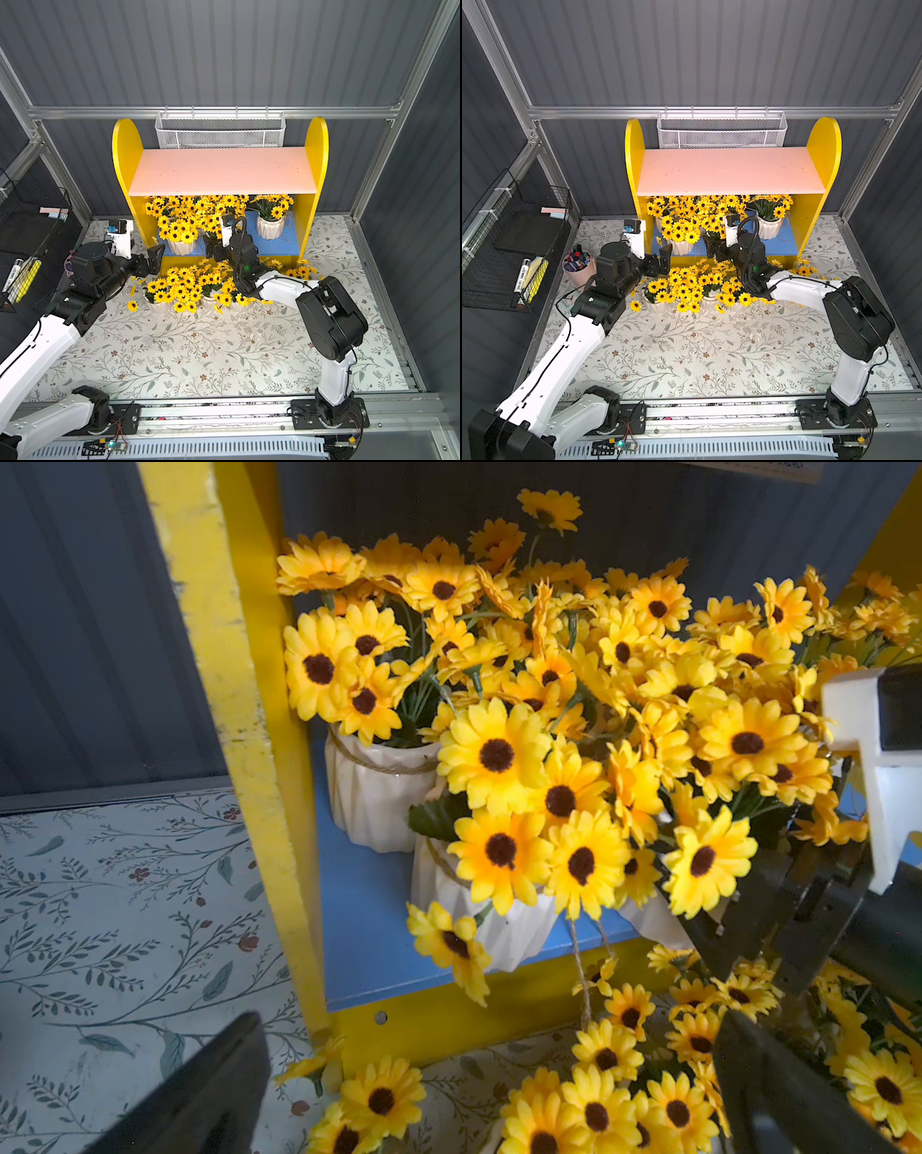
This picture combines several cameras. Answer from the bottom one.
Question: In the direction the gripper is pointing, how far off is the white pot at (656, 922)?
Answer: 14.9 centimetres.

